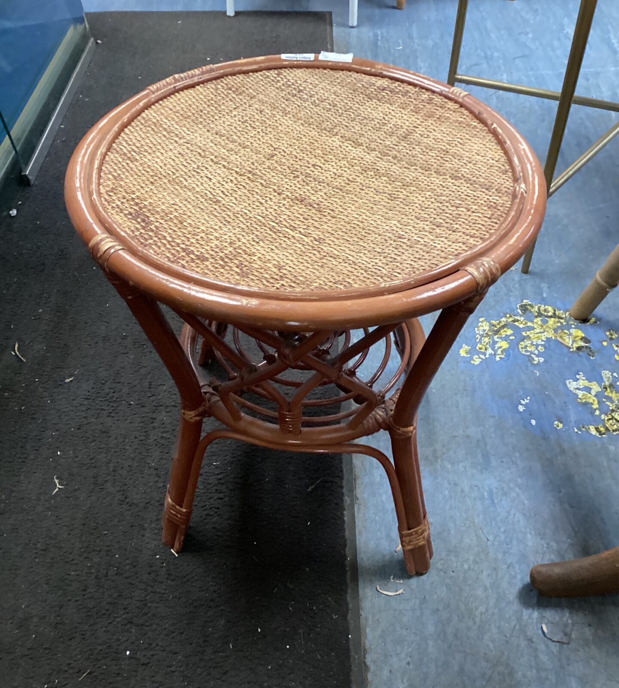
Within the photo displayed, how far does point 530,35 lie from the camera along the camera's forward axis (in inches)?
99.0

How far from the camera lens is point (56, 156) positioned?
2020 millimetres

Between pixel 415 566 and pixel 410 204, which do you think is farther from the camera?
pixel 415 566

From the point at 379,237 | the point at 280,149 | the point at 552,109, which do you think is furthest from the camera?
the point at 552,109

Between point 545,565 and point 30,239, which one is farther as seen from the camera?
point 30,239

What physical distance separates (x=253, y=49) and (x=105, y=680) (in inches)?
89.7

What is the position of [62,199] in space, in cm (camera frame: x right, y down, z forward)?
(-77, -45, 187)

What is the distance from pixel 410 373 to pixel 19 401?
97 centimetres

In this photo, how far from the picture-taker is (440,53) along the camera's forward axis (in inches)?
94.0

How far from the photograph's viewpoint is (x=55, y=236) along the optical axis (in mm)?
1771

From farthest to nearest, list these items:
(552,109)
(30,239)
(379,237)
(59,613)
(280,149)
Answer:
(552,109), (30,239), (59,613), (280,149), (379,237)

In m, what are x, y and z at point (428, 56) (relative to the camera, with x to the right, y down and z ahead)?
(0.47, -1.13, 2.37)

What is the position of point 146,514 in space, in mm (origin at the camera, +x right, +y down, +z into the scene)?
(-323, 337, 1192)

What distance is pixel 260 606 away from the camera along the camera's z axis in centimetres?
107

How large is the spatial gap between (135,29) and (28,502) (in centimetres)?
219

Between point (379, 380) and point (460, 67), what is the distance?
59.9 inches

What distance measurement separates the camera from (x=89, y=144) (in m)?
0.86

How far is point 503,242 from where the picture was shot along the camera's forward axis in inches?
28.8

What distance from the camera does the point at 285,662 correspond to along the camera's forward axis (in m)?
1.01

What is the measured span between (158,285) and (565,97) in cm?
112

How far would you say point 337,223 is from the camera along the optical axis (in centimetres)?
77

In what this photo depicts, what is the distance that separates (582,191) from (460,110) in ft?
3.46
